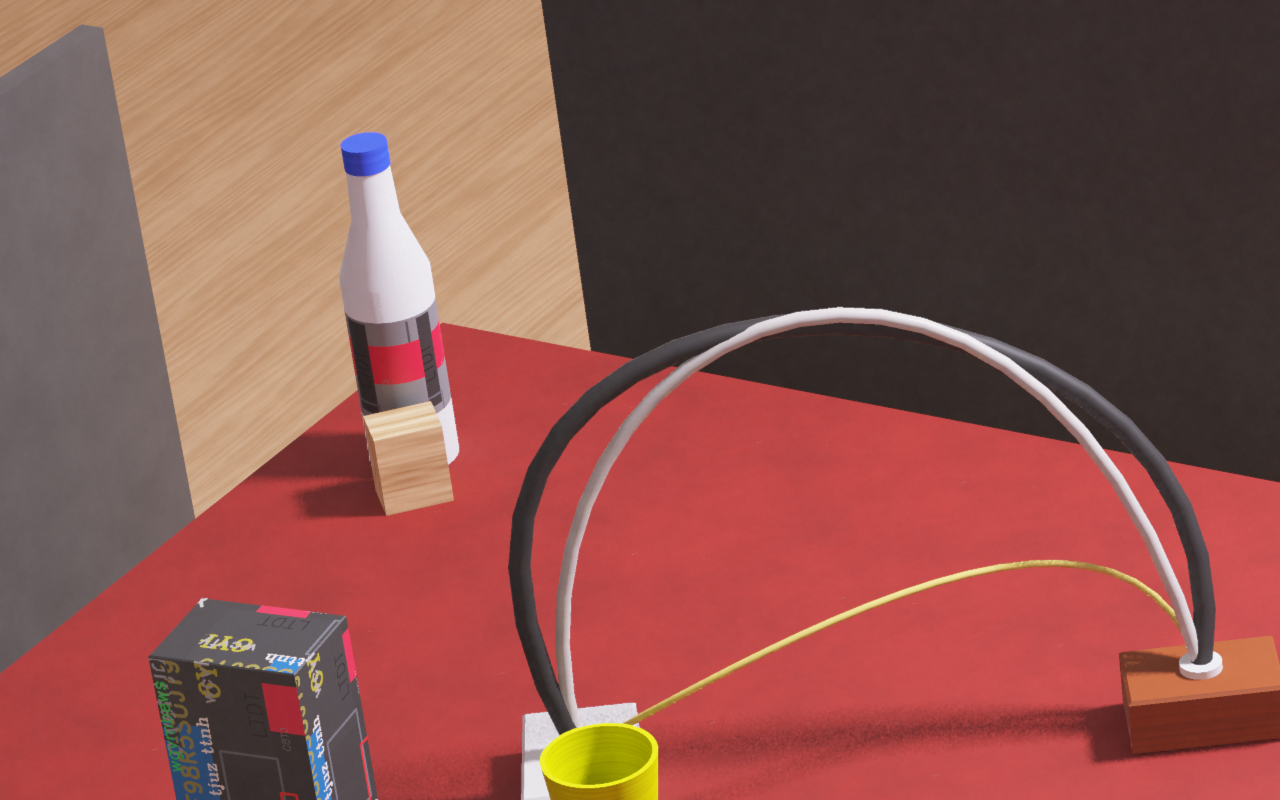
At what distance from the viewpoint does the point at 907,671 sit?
2976 mm

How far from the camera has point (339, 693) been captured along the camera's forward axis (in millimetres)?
2746

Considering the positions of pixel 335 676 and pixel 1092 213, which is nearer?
pixel 335 676

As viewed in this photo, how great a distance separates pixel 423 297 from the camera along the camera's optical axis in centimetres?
321.7

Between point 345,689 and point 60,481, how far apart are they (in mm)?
860

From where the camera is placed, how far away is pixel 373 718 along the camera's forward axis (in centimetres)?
300.3

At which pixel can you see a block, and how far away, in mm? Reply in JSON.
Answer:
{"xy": [408, 458], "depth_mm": 3208}

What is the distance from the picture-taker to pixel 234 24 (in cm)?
586.8

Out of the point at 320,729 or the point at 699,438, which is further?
the point at 699,438

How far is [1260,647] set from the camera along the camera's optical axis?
113.49 inches

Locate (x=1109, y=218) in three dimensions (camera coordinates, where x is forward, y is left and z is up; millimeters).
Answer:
(3332, -316, 122)

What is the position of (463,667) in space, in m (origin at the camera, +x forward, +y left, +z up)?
(3.043, 0.109, -0.165)

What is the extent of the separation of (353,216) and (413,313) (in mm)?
75

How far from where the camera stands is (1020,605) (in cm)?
302.8

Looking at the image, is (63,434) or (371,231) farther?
(63,434)

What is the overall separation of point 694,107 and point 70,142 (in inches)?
17.48

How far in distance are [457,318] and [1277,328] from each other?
1925 millimetres

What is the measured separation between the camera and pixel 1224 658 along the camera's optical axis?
2877mm
